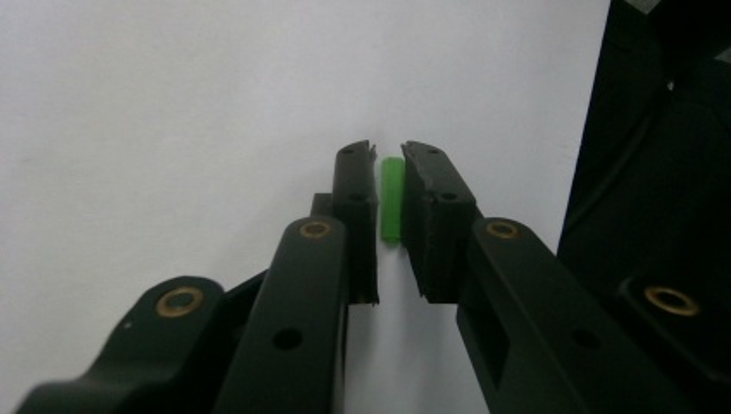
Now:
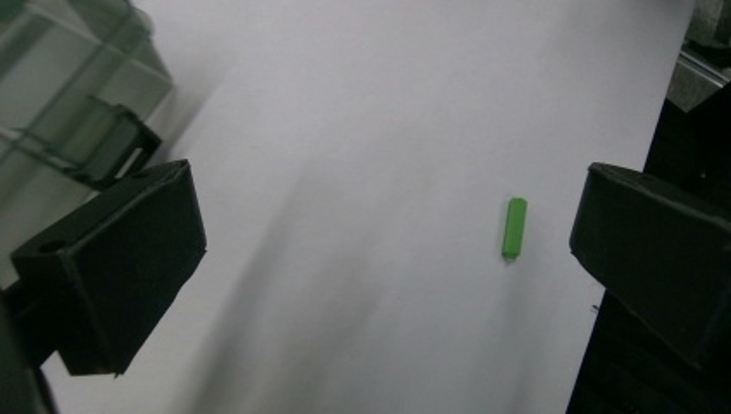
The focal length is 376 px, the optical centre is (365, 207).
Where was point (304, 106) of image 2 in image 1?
[100, 88]
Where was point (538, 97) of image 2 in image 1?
[442, 20]
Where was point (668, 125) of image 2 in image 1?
[621, 30]
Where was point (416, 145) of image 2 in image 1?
[274, 117]
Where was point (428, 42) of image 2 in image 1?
out of view
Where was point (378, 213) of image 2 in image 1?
[230, 223]
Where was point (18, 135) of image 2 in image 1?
out of view
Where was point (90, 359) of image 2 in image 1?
on the gripper
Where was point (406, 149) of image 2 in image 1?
[260, 125]
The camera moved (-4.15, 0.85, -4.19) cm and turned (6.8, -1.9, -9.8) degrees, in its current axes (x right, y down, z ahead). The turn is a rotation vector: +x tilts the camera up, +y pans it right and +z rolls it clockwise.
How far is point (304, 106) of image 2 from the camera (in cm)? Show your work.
Match in image 1: (100, 88)
Lens distortion: small
With the camera's turn undone = (100, 88) rotated by (-6.8, 1.9, 9.8) degrees = (146, 98)
Shift in x = 146 - 304 = -158 px
Pixels from centre = 146 - 365 = -219 px
Depth = (focal length * move right - pixels from centre * move ahead) / shift = (376 * (-4.15) - (-219) * (-4.19)) / (-158) = (-1560.4 - 917.61) / (-158) = -2478.01 / (-158) = 15.7 cm
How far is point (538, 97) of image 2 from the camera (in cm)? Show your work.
Match in image 1: (442, 20)
Lens distortion: small
With the camera's turn undone = (442, 20) rotated by (-6.8, 1.9, 9.8) degrees = (477, 87)
Shift in x = 477 - 538 = -61 px
Pixels from centre = 477 - 365 = 112 px
Depth = (focal length * move right - pixels from centre * move ahead) / shift = (376 * (-4.15) - 112 * (-4.19)) / (-61) = (-1560.4 - (-469.28)) / (-61) = -1091.12 / (-61) = 17.9 cm
